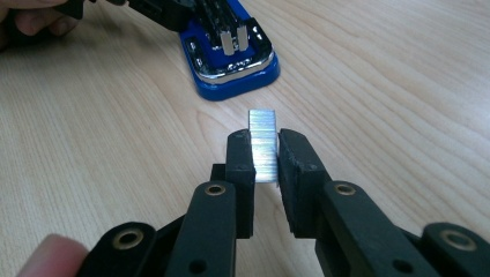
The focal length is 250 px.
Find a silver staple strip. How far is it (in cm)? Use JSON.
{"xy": [260, 118], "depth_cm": 9.8}
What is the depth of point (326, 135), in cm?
14.3
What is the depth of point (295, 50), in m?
0.182
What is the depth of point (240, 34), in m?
0.137
